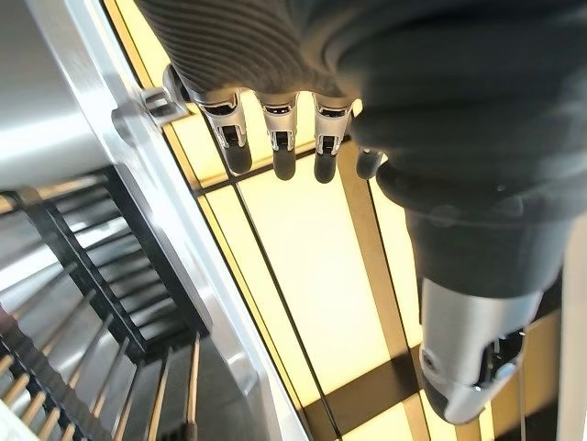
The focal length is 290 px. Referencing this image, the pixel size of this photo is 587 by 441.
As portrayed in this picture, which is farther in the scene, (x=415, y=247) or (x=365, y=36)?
(x=415, y=247)

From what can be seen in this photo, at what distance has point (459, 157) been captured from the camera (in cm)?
5.6

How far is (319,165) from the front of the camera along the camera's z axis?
0.607ft

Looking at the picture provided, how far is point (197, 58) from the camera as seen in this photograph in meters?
0.082

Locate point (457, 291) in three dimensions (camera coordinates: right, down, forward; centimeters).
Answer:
(3.9, 1.4, 7.1)

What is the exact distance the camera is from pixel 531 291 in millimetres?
65

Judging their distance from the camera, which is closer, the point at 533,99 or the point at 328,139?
the point at 533,99

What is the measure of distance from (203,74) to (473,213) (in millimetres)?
85

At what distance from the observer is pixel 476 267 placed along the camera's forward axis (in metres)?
0.066

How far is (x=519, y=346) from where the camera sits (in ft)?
0.251

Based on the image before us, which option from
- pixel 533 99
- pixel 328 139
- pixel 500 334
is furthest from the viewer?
pixel 328 139

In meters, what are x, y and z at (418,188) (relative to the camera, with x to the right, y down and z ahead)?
(0.027, -0.011, 0.064)

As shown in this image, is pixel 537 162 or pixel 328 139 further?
pixel 328 139

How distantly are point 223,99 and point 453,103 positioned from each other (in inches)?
3.36

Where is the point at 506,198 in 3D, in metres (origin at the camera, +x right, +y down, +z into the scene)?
(0.040, -0.007, 0.056)

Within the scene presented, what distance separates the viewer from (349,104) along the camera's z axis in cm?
13.2

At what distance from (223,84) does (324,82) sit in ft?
0.107

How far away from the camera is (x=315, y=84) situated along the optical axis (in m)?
0.087

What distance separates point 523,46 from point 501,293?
1.95 inches

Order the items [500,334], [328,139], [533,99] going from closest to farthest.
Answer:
1. [533,99]
2. [500,334]
3. [328,139]

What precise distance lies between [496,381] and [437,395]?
18 mm

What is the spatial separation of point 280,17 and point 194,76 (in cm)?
4.1

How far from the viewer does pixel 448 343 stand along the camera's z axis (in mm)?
80
